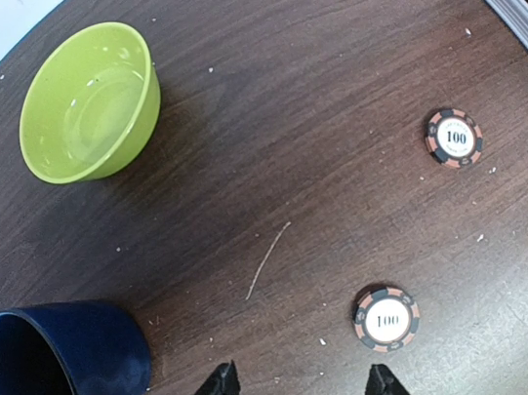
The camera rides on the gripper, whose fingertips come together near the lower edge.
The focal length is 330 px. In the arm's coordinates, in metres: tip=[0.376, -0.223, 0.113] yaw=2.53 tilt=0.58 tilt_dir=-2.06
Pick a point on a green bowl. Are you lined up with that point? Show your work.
Green bowl: pixel (91, 107)
Where the gripper would land: (315, 322)
Gap right in the picture: about -0.169 m
Gap up in the picture: about 0.147 m
Picture right, in the arm's axes = (cos(yaw), sin(yaw)) = (cos(2.53), sin(2.53)) = (-0.819, 0.574)
Picture up, in the arm's axes = (-sin(yaw), cos(yaw)) = (-0.574, -0.819)
Move = gap right * picture right + gap up * picture up = -0.169 * (-0.819, 0.574) + 0.147 * (-0.574, -0.819) = (0.054, -0.217) m
New position = tip + move = (0.376, -0.223) + (0.054, -0.217) = (0.430, -0.440) m
Distance to move = sqrt(0.054^2 + (-0.217)^2) = 0.224 m
Lined up (within 0.02 m)? 0.224 >= 0.02, so no
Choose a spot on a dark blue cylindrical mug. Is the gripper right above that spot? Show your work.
Dark blue cylindrical mug: pixel (67, 366)
Where the gripper would land: (315, 322)
Gap right in the picture: about -0.110 m
Gap up in the picture: about -0.017 m
Picture right, in the arm's axes = (cos(yaw), sin(yaw)) = (cos(2.53), sin(2.53)) = (-0.819, 0.574)
Picture up, in the arm's axes = (-sin(yaw), cos(yaw)) = (-0.574, -0.819)
Move = gap right * picture right + gap up * picture up = -0.110 * (-0.819, 0.574) + (-0.017) * (-0.574, -0.819) = (0.100, -0.049) m
New position = tip + move = (0.376, -0.223) + (0.100, -0.049) = (0.476, -0.272) m
Distance to move = sqrt(0.100^2 + (-0.049)^2) = 0.111 m
Lined up (within 0.02 m)? 0.111 >= 0.02, so no
